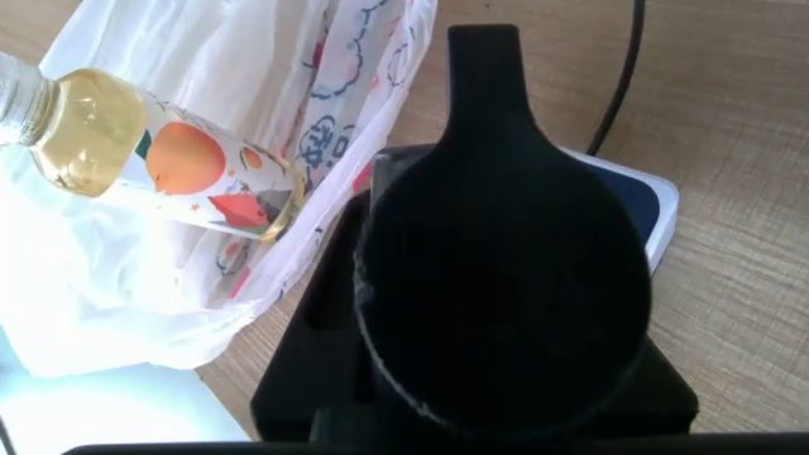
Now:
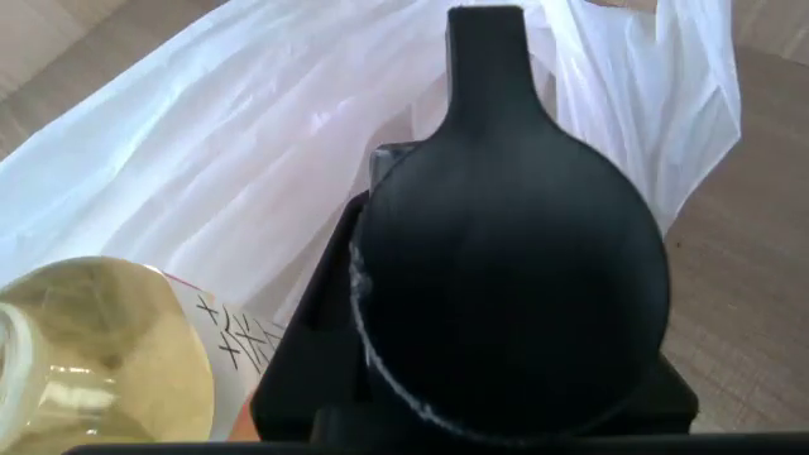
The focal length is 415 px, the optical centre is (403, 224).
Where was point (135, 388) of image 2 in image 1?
[104, 107]
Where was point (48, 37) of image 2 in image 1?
hidden
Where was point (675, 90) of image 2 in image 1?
out of view
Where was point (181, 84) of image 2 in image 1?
out of view
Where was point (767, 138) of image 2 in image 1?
out of view
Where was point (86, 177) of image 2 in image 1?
[83, 54]
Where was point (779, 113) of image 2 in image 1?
out of view
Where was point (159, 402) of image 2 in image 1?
[117, 113]
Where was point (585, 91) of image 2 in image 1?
out of view
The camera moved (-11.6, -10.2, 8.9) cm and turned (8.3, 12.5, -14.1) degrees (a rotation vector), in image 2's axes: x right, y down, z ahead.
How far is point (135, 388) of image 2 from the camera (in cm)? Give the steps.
Same point in image 1: (104, 107)
Lens distortion: small
With the camera's turn undone = (104, 107) rotated by (-8.3, -12.5, 14.1) degrees = (-1, 62)
Parallax in y = 62 - 388 = -326 px
Pixels from centre = 62 - 224 = -162 px
Depth = (focal length × move down - pixels from centre × move ahead) / parallax = (415 × (-10.2) - (-162) × 8.9) / (-326) = (-4233 - (-1441.8)) / (-326) = -2791.2 / (-326) = 8.6 cm
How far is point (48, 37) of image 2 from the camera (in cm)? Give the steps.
Same point in image 1: hidden, so can't triangulate
Depth by eye ≈ 38.3 cm
